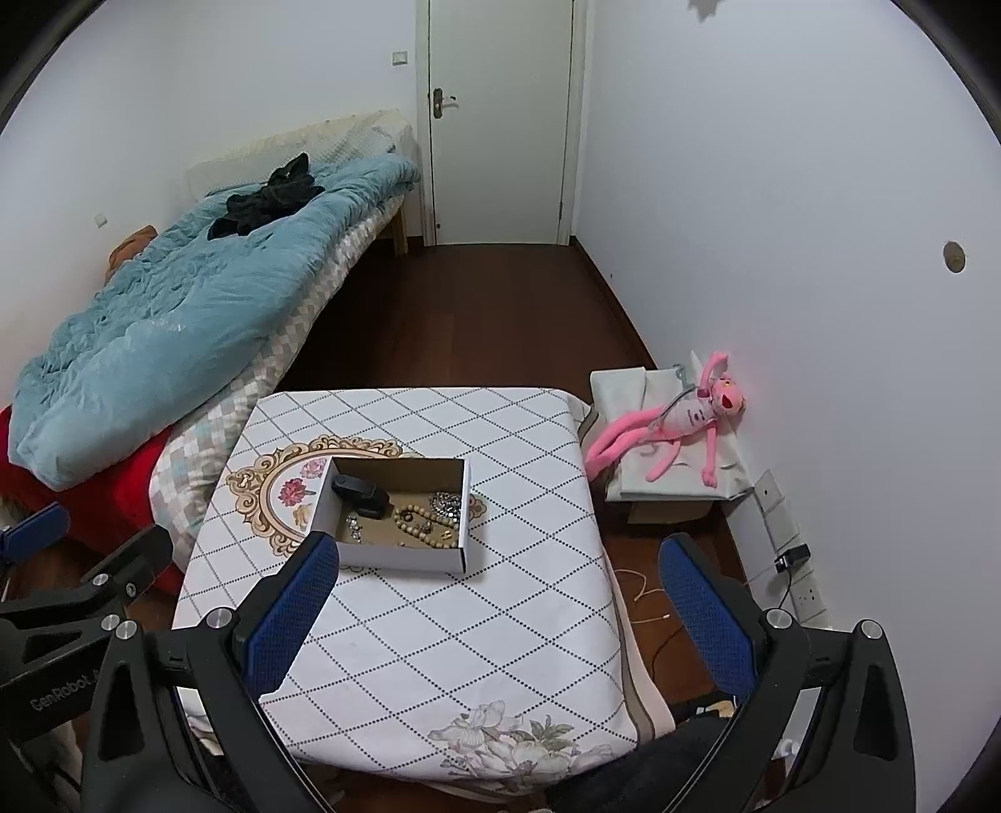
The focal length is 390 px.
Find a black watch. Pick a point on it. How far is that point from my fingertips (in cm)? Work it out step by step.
Where the fingertips would meet: at (500, 531), depth ~ 12.9 cm
Black watch: at (361, 491), depth ~ 44.9 cm
Ahead = object depth - fingertip depth = 44.9 - 12.9 = 32.0 cm
Right of the fingertips ~ -16.9 cm
Down from the fingertips ~ 4.6 cm
Total distance = sqrt(ahead**2 + right**2 + down**2) = sqrt(32.0**2 + (-16.9)**2 + 4.6**2) = 36.5 cm
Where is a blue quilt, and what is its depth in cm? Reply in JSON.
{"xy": [188, 313], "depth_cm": 55.3}
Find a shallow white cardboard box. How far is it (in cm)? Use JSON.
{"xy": [400, 557], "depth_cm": 40.1}
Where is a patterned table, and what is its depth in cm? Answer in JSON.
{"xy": [438, 626], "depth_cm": 38.6}
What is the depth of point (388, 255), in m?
2.173
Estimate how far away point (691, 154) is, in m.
0.822
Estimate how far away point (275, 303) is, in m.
0.713
